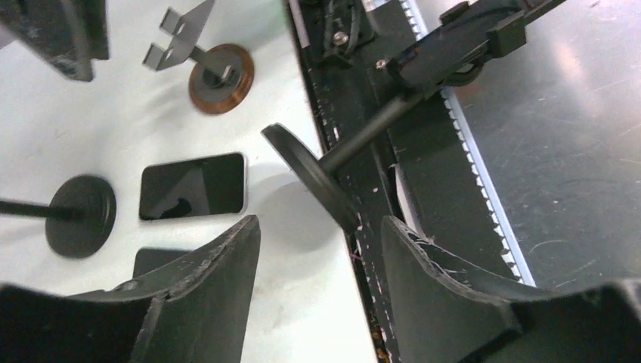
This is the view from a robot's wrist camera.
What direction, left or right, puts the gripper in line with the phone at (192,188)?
left
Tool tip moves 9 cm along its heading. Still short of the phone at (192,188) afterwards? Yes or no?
yes
